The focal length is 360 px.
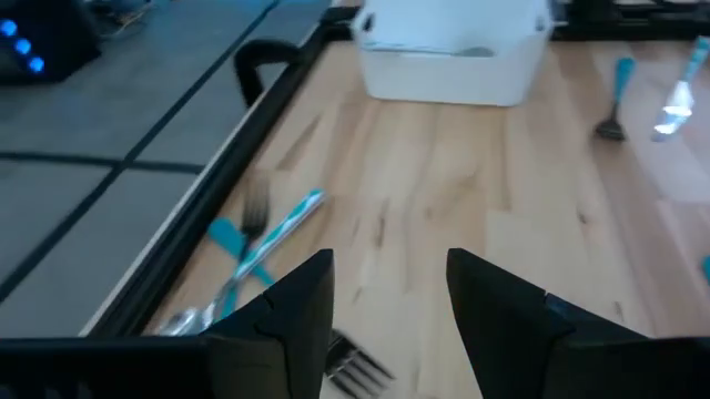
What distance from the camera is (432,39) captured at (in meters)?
0.460

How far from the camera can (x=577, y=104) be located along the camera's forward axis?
0.381m

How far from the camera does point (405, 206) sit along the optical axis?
305 mm

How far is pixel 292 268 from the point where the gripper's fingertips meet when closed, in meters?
0.177

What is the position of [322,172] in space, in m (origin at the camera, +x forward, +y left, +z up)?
(0.344, 0.035, 0.030)

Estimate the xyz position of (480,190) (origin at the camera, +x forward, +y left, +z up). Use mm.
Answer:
(310, -106, 11)

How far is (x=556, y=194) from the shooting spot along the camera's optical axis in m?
0.298

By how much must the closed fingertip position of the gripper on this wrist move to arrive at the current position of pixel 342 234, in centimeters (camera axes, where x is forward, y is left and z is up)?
(18.1, 2.3, -0.6)

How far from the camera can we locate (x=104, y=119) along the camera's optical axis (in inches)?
86.37

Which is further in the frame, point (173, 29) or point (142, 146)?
point (173, 29)

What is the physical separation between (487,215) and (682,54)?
36.7 cm

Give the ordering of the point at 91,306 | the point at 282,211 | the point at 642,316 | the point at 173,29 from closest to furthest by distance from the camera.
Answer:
the point at 642,316 < the point at 282,211 < the point at 91,306 < the point at 173,29

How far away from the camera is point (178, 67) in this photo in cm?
260.5

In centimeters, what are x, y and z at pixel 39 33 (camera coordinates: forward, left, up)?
(251.9, 225.6, 119.9)

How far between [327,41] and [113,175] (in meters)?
1.723

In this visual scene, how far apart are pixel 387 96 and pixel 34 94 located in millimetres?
3236

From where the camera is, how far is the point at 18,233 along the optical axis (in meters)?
1.580

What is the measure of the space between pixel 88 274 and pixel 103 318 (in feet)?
4.759

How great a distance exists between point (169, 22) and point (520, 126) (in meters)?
3.831

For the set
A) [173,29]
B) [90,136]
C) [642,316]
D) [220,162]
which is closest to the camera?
[642,316]

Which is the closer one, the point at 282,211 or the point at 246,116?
the point at 282,211

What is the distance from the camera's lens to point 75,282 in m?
1.358

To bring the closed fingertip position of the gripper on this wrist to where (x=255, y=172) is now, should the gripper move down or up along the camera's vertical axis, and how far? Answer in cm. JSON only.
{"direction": "up", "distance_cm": 4.9}

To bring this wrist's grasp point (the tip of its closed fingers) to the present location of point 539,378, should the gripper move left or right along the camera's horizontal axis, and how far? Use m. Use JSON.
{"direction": "right", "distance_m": 0.022}

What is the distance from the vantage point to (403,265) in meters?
0.265

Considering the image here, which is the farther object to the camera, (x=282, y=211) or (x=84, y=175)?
(x=84, y=175)

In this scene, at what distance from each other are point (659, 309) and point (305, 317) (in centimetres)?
25.7
